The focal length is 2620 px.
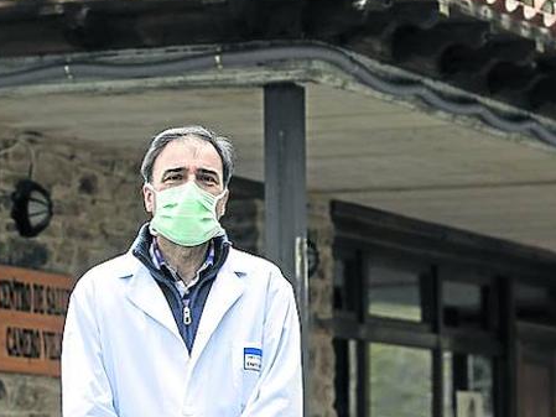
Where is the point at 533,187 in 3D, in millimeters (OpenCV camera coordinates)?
(1216, -100, 12500)

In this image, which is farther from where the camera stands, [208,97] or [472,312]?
[472,312]

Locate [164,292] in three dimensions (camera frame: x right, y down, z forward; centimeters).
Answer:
(-26, 19, 601)

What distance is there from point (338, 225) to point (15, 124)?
10.4ft

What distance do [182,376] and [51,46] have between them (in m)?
3.40

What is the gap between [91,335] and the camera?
595 centimetres

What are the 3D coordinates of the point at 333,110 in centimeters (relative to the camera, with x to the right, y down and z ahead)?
(21, -36, 975)

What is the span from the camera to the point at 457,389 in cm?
1507

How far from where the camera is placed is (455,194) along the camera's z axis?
12682 mm

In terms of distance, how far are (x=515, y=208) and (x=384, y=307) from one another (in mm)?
977

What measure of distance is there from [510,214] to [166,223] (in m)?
7.93

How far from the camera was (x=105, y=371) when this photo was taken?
595cm

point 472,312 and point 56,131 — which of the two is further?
point 472,312

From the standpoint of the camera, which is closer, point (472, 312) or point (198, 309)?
point (198, 309)

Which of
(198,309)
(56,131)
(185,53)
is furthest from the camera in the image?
(56,131)

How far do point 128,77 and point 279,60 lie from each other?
0.57 meters

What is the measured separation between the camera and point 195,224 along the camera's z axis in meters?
6.00

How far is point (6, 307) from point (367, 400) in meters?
3.72

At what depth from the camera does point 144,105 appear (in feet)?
31.6

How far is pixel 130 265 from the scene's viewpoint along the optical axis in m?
6.01

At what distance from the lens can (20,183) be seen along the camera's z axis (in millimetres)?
10528

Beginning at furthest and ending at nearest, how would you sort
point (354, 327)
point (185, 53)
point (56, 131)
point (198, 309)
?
point (354, 327) → point (56, 131) → point (185, 53) → point (198, 309)

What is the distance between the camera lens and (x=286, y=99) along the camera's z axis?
901cm
